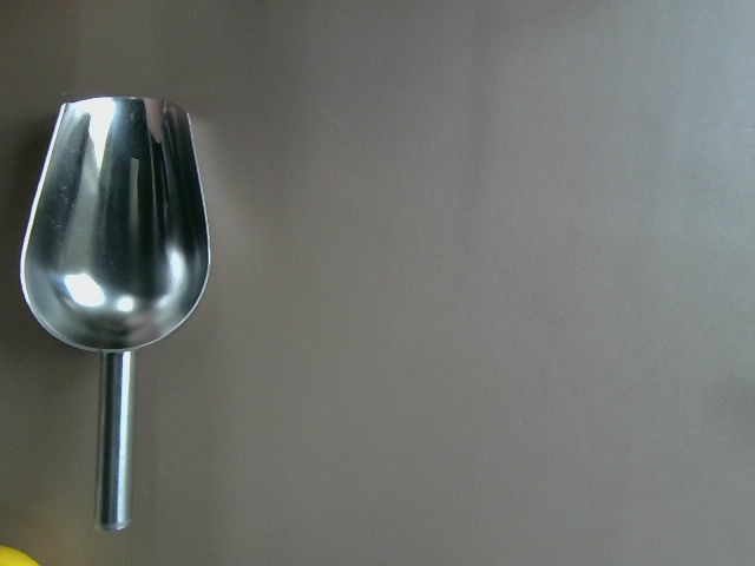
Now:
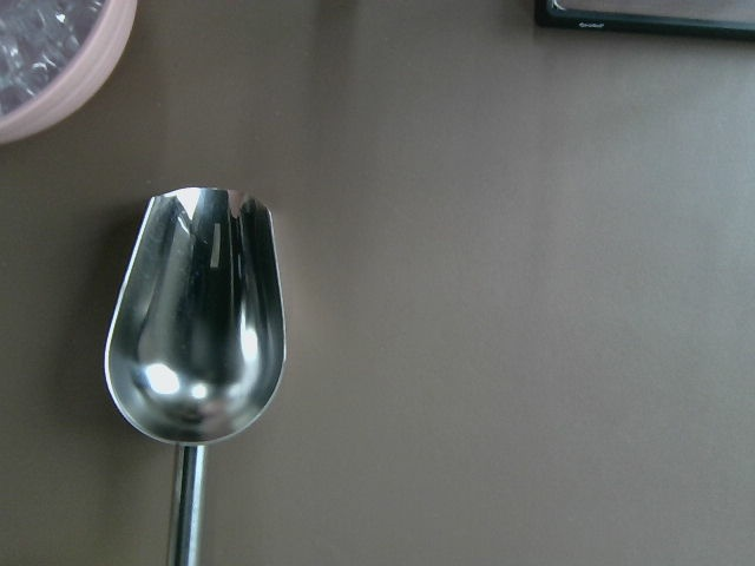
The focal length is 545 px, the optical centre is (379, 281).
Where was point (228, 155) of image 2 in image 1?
[144, 61]
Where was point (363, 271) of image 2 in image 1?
[296, 179]
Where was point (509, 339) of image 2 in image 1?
[450, 244]
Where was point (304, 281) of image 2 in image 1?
[235, 192]
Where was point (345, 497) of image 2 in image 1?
[291, 410]
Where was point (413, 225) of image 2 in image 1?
[345, 129]
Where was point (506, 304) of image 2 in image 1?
[446, 208]
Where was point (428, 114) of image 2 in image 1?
[355, 10]
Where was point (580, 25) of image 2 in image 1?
out of view
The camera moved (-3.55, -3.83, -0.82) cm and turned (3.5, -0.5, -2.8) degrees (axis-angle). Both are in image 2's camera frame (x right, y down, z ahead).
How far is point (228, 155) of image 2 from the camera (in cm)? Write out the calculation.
Match in image 1: (144, 61)
Lens distortion: small
Corrected for the turn = (144, 61) rotated by (-3.5, 0.5, 2.8) degrees = (165, 89)
Disparity in y = 89 - 155 = -66 px
Pixels from centre = 89 - 281 = -192 px
Depth = (focal length * move down - pixels from centre * move ahead) / disparity = (545 * (-3.83) - (-192) * (-0.82)) / (-66) = (-2087.35 - 157.44) / (-66) = -2244.79 / (-66) = 34.0 cm
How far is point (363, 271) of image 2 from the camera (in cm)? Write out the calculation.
Match in image 1: (296, 179)
Lens distortion: small
Corrected for the turn = (296, 179) rotated by (-3.5, 0.5, 2.8) degrees = (306, 209)
Disparity in y = 209 - 271 = -62 px
Pixels from centre = 209 - 281 = -72 px
Depth = (focal length * move down - pixels from centre * move ahead) / disparity = (545 * (-3.83) - (-72) * (-0.82)) / (-62) = (-2087.35 - 59.04) / (-62) = -2146.39 / (-62) = 34.6 cm
